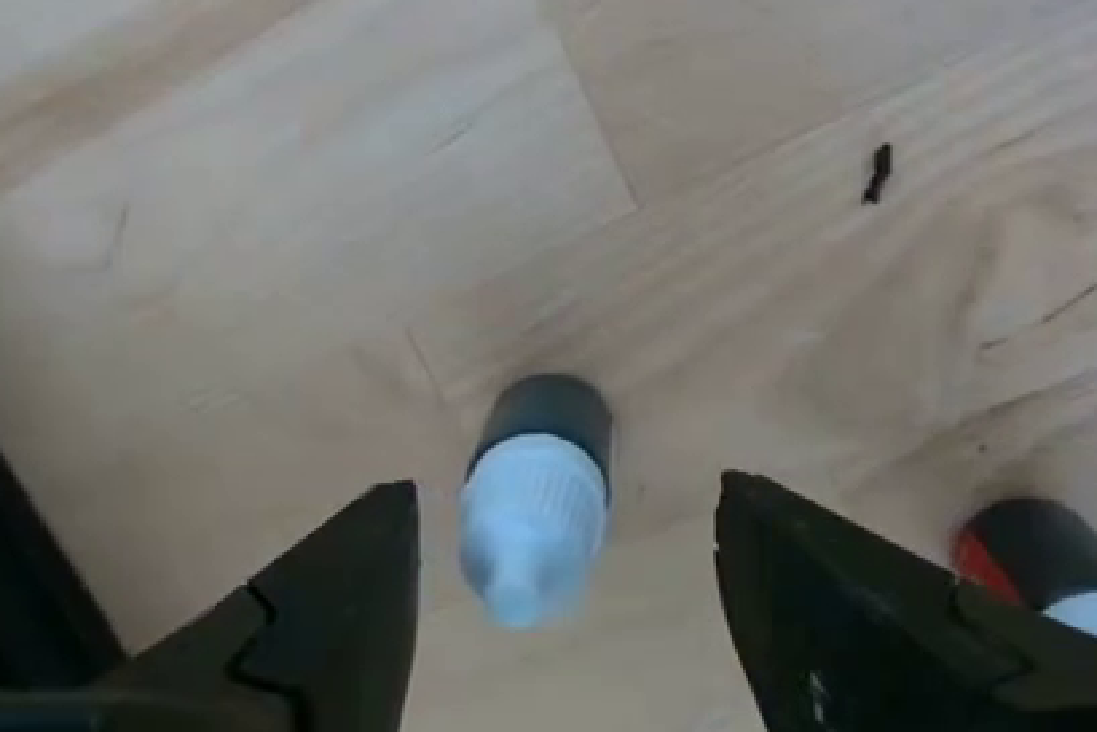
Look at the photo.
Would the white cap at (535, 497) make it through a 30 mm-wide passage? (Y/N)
Y
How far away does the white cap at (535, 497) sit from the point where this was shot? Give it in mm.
109
